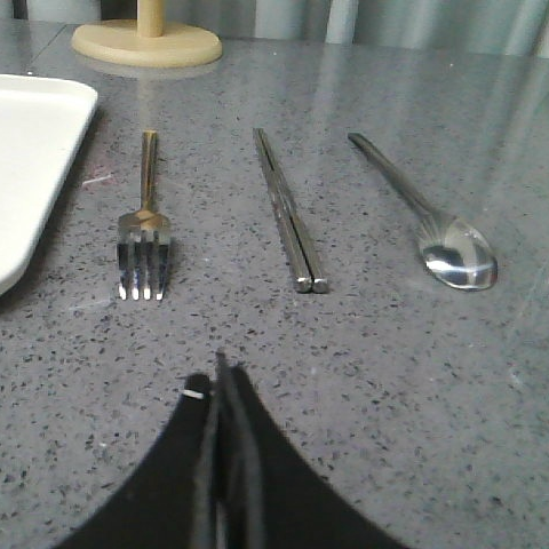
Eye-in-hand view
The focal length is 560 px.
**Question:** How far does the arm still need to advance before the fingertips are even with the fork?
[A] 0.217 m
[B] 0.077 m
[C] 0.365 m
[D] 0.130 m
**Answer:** D

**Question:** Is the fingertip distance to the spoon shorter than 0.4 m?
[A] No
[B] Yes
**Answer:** B

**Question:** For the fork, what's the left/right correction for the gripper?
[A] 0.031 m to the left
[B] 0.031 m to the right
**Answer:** A

